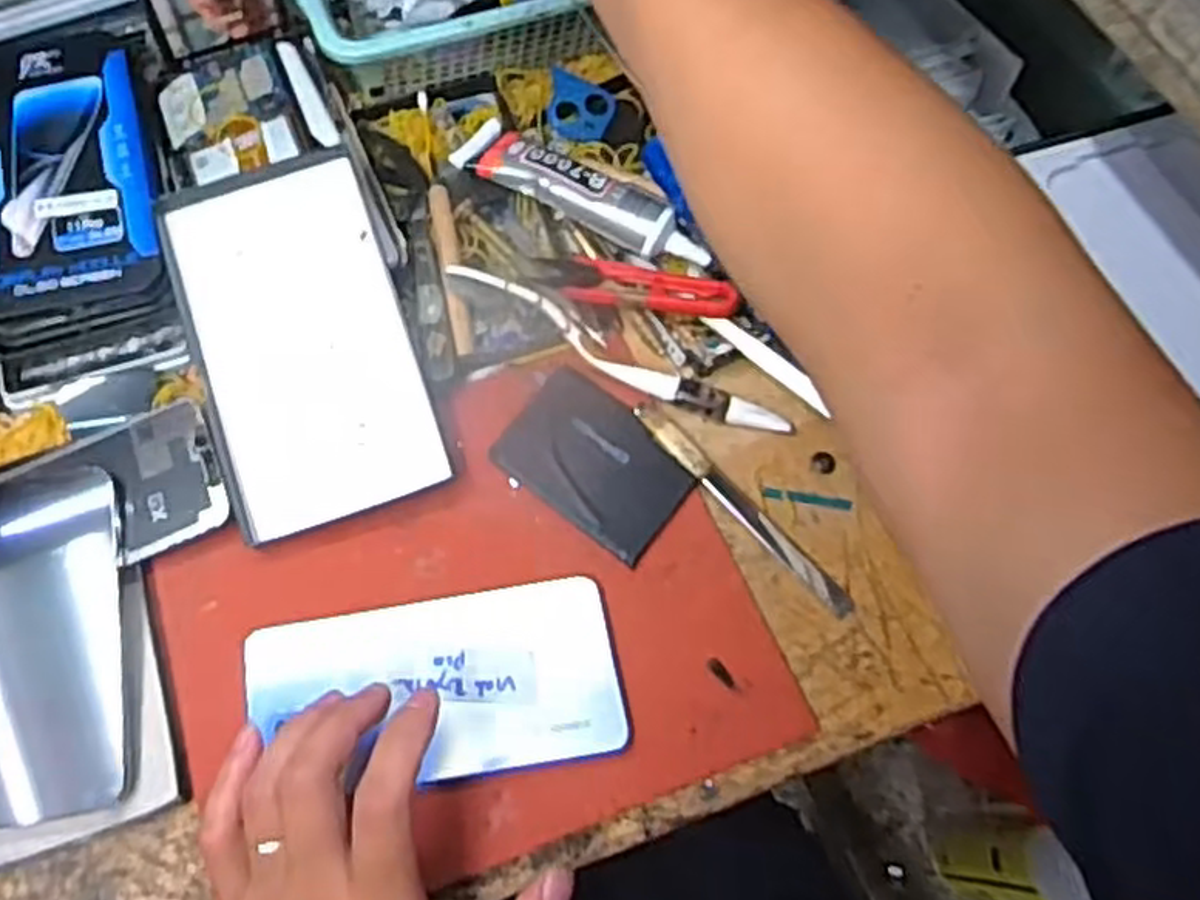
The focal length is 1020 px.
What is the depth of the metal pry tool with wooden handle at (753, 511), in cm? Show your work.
Edge pixels: (644, 411), (848, 616)
Real size ≈ 13.6 cm
Size in the image = √((848 - 644)² + (616 - 411)²) = 289 px
Distance from the camera = focal length · real size / size in the image = 1020 · 13.6 / 289 = 48.0 cm
